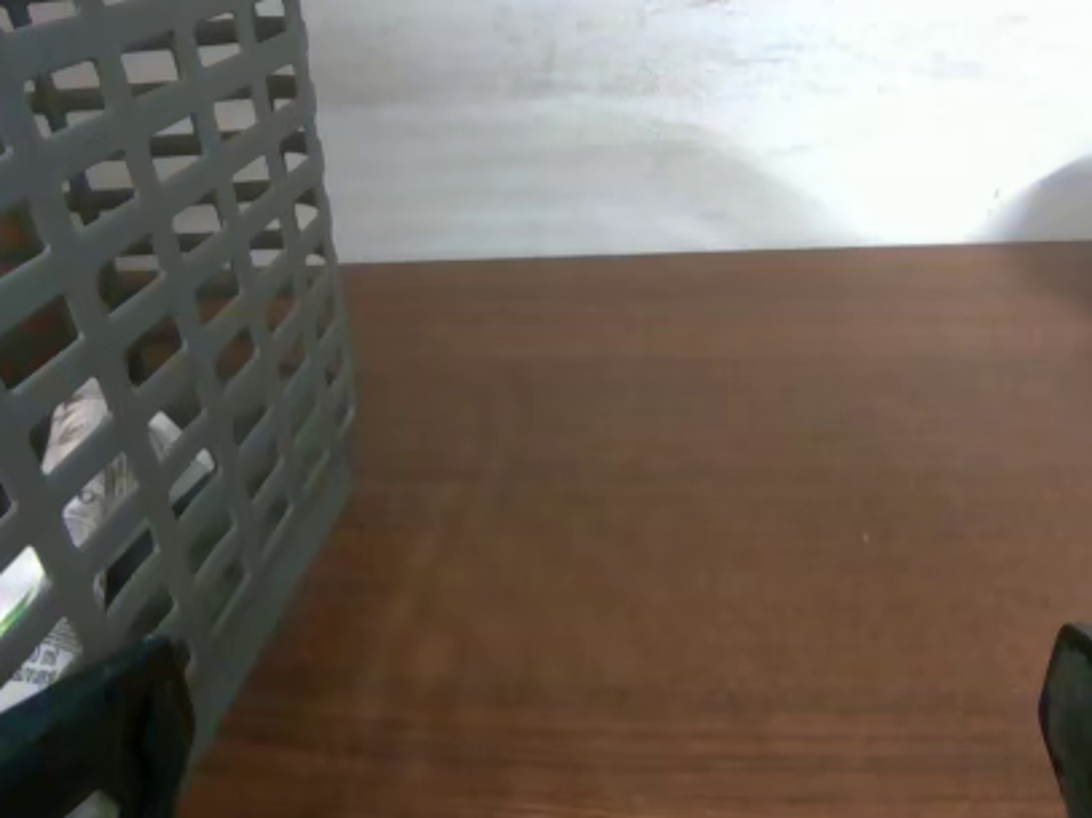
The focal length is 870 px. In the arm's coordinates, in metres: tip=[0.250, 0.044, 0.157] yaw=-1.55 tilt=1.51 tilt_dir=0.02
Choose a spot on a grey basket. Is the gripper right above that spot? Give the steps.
Grey basket: pixel (44, 207)
Going straight down, the gripper lands: below the image
Gap right in the image ≈ -0.128 m
Gap up in the image ≈ 0.121 m
Image right, in the arm's axes = (cos(yaw), sin(yaw)) = (cos(-1.55), sin(-1.55)) = (0.021, -1.000)
Image up, in the arm's axes = (-sin(yaw), cos(yaw)) = (1.000, 0.021)
Move = gap right × image right + gap up × image up = -0.128 × (0.021, -1.000) + 0.121 × (1.000, 0.021) = (0.118, 0.131) m
New position = tip + move = (0.250, 0.044) + (0.118, 0.131) = (0.368, 0.175) m
Distance to move = √(0.118² + 0.131²) = 0.176 m
Lined up (within 0.02 m)? 0.176 ≥ 0.02, so no
